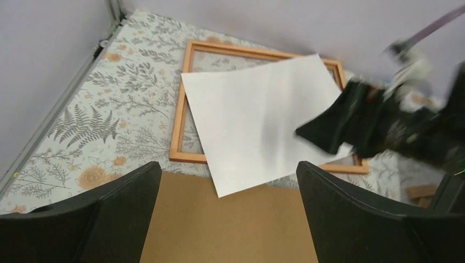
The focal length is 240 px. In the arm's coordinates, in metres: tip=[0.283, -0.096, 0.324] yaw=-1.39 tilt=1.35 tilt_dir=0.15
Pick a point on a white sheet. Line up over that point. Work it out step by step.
White sheet: at (250, 103)
Going straight down, the gripper lands at: (203, 222)
Offset right in the image ~ 0.097 m
Offset up in the image ~ 0.274 m
Image right, in the arm's axes = (cos(yaw), sin(yaw)) = (cos(-1.39), sin(-1.39)) = (0.180, -0.984)
Image up, in the arm's axes = (-sin(yaw), cos(yaw)) = (0.984, 0.180)
Move = offset right * image right + offset up * image up = 0.097 * (0.180, -0.984) + 0.274 * (0.984, 0.180) = (0.287, -0.046) m
Target = tip + move = (0.283, -0.096) + (0.287, -0.046) = (0.570, -0.142) m
Length of the move = sqrt(0.287**2 + (-0.046)**2) = 0.291 m
Lined up before the move (within 0.02 m)? 0.291 >= 0.02, so no
